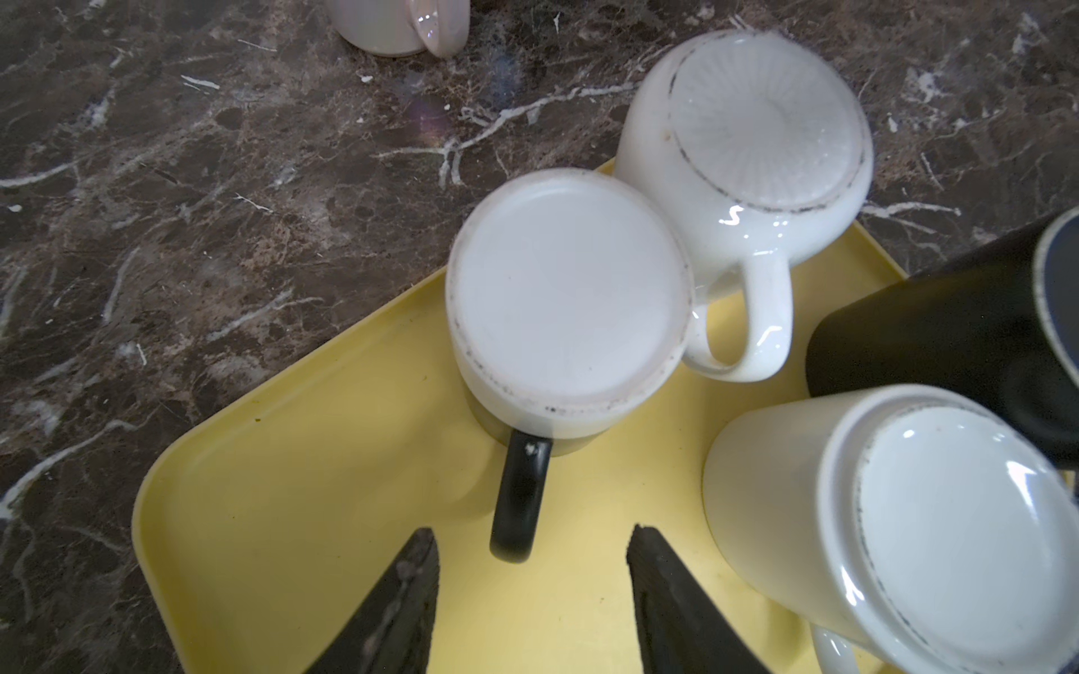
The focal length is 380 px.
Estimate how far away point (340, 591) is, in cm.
17.0
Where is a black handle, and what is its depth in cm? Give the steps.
Location: (530, 450)
Endpoints: (499, 493), (540, 501)
Size in the image = √((540 − 499)² + (501 − 493)²) = 42 px
Physical size ≈ 1.4 cm
Distance = focal length × physical size ÷ size in the image = 380 × 1.4 ÷ 42 = 12.7 cm
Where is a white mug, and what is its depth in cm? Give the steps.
Location: (747, 144)
Endpoints: (619, 145), (825, 246)
Size in the image = √((825 − 619)² + (246 − 145)²) = 229 px
Physical size ≈ 8.2 cm
Distance = focal length × physical size ÷ size in the image = 380 × 8.2 ÷ 229 = 13.6 cm
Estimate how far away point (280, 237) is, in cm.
21.6
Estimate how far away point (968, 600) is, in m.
0.10
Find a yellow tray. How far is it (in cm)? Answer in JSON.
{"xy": [282, 501], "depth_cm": 17.8}
